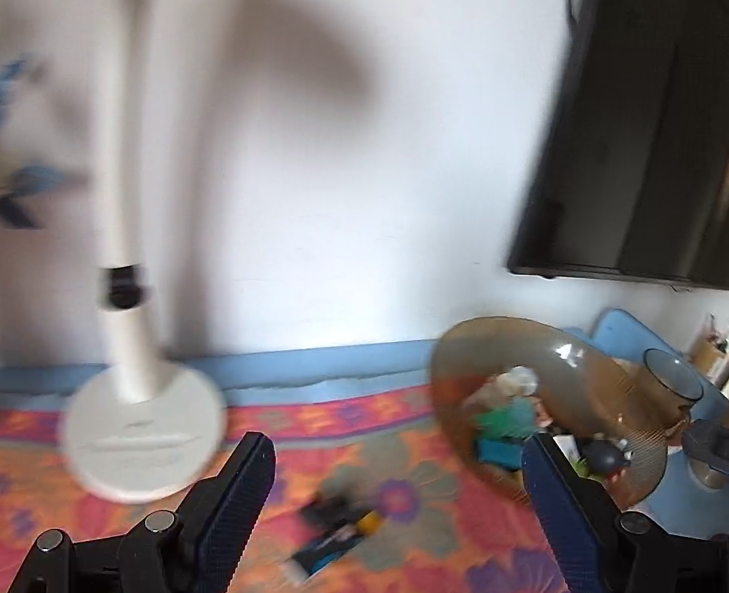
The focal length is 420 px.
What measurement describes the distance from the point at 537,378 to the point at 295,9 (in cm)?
47.2

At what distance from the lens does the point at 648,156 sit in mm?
377

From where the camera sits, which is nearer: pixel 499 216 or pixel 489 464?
pixel 489 464

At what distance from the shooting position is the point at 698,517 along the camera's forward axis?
1.039 ft

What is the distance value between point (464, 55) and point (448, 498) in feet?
1.386

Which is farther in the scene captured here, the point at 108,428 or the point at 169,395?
the point at 169,395

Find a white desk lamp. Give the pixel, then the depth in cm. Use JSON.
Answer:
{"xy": [130, 284], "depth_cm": 29.0}

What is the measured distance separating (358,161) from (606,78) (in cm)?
26.1

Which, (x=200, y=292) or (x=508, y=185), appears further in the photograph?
(x=508, y=185)

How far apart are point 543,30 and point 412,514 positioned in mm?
508

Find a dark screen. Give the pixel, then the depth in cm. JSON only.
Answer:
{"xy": [669, 115], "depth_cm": 35.4}

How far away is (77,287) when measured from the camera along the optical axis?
34.6 cm

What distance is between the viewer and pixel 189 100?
0.308 meters

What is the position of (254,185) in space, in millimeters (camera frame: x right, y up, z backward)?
(-104, 105, -371)

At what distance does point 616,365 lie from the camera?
42.5 centimetres

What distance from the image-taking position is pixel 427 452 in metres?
0.370

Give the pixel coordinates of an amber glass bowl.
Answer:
(487, 345)

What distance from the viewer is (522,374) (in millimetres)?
450

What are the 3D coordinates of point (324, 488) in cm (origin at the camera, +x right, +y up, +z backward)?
(-3.5, -15.8, -31.8)

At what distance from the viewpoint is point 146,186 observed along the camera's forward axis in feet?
1.090
